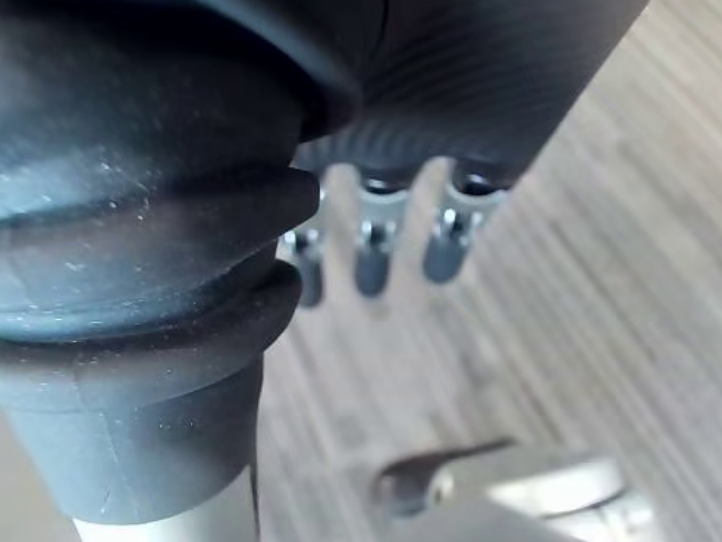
I'm trying to figure out how much farther back the point at (708, 157) is than the point at (153, 448). Any idea?
a. 315 millimeters b. 551 millimeters
b.
What's the z-distance of the point at (551, 99) from the camera?
a. 47 millimeters b. 89 millimeters
b.
Could you tell me how far apart the point at (153, 448) and the point at (551, 99) really are?
a. 682 millimeters b. 349 millimeters c. 178 millimeters d. 91 millimeters
d.
How far is the point at (241, 510) from where the picture was taken?
a. 204 millimeters b. 124 millimeters c. 76 millimeters d. 46 millimeters
c.
What's the camera depth reading for the point at (462, 129)?
a. 189 millimeters b. 383 millimeters c. 94 millimeters d. 775 millimeters
c.
Depth estimate for the point at (600, 250), please.
a. 314 millimeters b. 588 millimeters c. 1104 millimeters
b.
